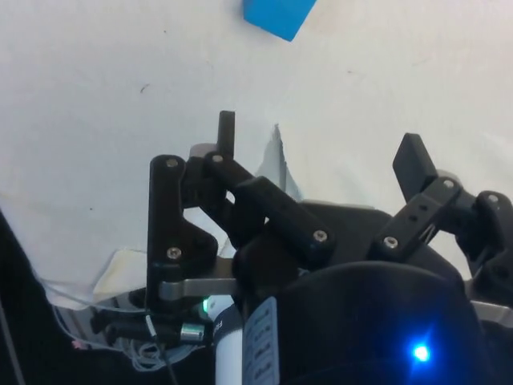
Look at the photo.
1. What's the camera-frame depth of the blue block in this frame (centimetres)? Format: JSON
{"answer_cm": 43.6}
